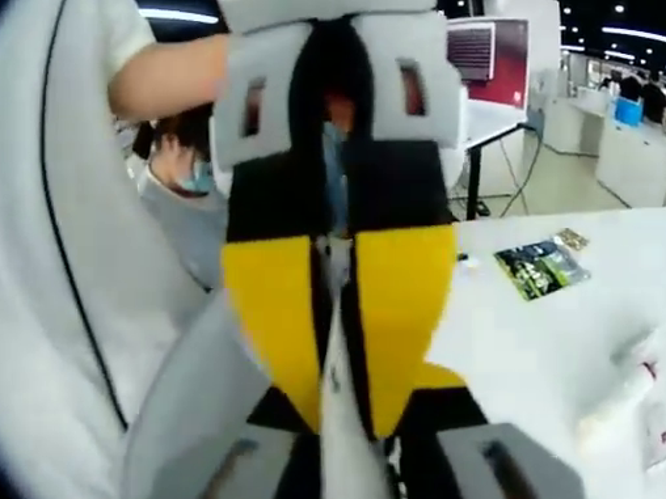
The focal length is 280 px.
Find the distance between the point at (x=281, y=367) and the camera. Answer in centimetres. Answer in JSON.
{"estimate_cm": 5.8}
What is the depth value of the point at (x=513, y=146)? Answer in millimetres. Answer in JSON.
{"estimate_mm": 1552}
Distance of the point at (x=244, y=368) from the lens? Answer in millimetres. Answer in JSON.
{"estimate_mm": 220}
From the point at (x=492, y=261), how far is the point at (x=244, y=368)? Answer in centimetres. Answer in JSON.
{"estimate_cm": 39.2}
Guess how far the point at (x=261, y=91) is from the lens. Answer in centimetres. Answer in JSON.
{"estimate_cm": 7.3}
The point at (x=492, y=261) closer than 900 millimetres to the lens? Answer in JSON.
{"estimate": true}
